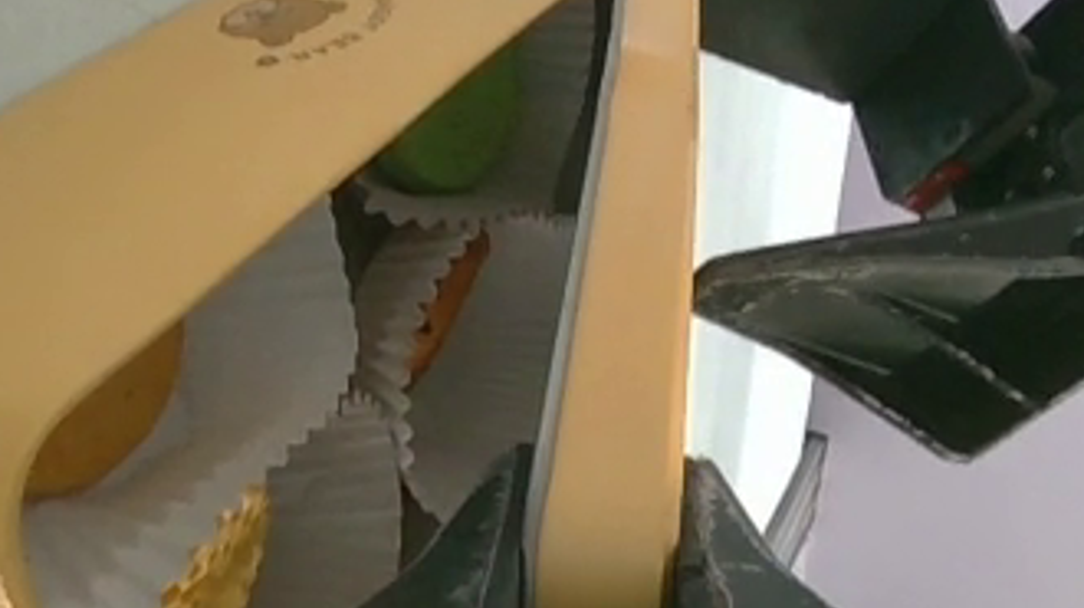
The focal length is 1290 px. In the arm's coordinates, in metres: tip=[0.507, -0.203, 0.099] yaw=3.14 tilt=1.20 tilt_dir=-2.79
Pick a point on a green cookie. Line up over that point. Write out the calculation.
Green cookie: at (445, 156)
Where the gripper would land: (44, 322)
Error right in the picture ≈ 0.102 m
Error up in the picture ≈ -0.019 m (measured parallel to the ground, though from here the point appears above the landing spot)
Picture right, in the arm's axes = (cos(yaw), sin(yaw)) = (cos(3.14), sin(3.14)) = (-1.000, 0.002)
Picture up, in the arm's axes = (-sin(yaw), cos(yaw)) = (-0.002, -1.000)
Move = error right * picture right + error up * picture up = 0.102 * (-1.000, 0.002) + (-0.019) * (-0.002, -1.000) = (-0.102, 0.019) m
Goal = tip + move = (0.507, -0.203) + (-0.102, 0.019) = (0.405, -0.184) m
Length of the move = sqrt((-0.102)^2 + 0.019^2) = 0.104 m
Already lined up (within 0.02 m)? 0.104 >= 0.02, so no
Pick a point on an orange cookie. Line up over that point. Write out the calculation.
Orange cookie: at (110, 425)
Where the gripper would land: (44, 322)
Error right in the picture ≈ 0.006 m
Error up in the picture ≈ -0.022 m
Picture right, in the arm's axes = (cos(yaw), sin(yaw)) = (cos(3.14), sin(3.14)) = (-1.000, 0.002)
Picture up, in the arm's axes = (-sin(yaw), cos(yaw)) = (-0.002, -1.000)
Move = error right * picture right + error up * picture up = 0.006 * (-1.000, 0.002) + (-0.022) * (-0.002, -1.000) = (-0.006, 0.022) m
Goal = tip + move = (0.507, -0.203) + (-0.006, 0.022) = (0.501, -0.181) m
Length of the move = sqrt((-0.006)^2 + 0.022^2) = 0.023 m
Already lined up (within 0.02 m)? 0.023 >= 0.02, so no
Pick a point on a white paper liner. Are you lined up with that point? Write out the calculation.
White paper liner: at (267, 343)
Where the gripper would land: (44, 322)
Error right in the picture ≈ 0.036 m
Error up in the picture ≈ -0.024 m
Picture right, in the arm's axes = (cos(yaw), sin(yaw)) = (cos(3.14), sin(3.14)) = (-1.000, 0.002)
Picture up, in the arm's axes = (-sin(yaw), cos(yaw)) = (-0.002, -1.000)
Move = error right * picture right + error up * picture up = 0.036 * (-1.000, 0.002) + (-0.024) * (-0.002, -1.000) = (-0.036, 0.024) m
Goal = tip + move = (0.507, -0.203) + (-0.036, 0.024) = (0.471, -0.179) m
Length of the move = sqrt((-0.036)^2 + 0.024^2) = 0.043 m
Lined up (within 0.02 m)? 0.043 >= 0.02, so no
